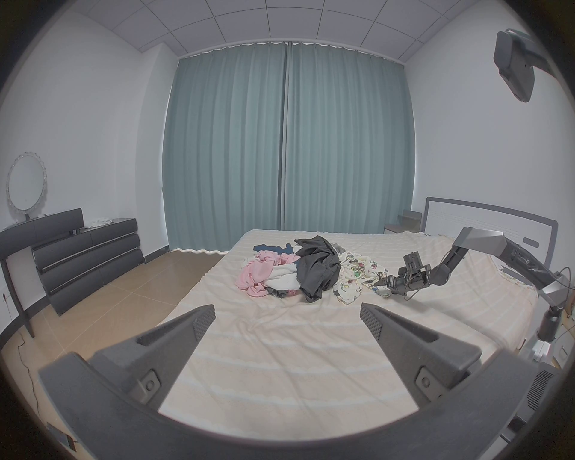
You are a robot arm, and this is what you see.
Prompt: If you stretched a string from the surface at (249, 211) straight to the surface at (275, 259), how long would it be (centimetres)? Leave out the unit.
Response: 128

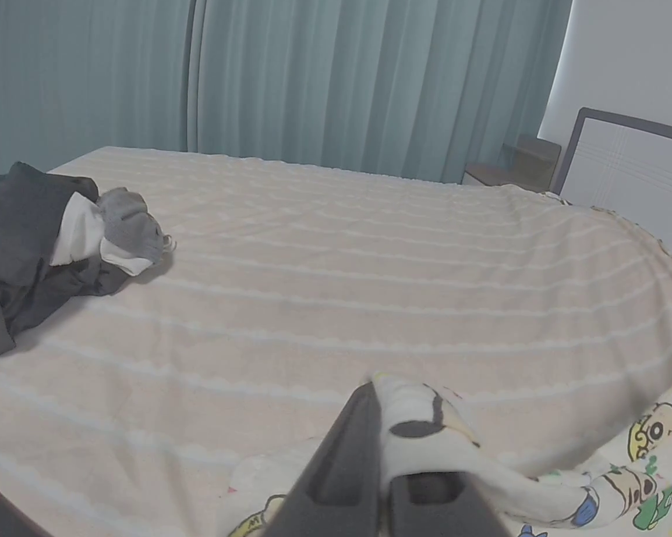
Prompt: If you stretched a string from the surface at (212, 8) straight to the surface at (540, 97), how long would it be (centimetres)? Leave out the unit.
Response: 164

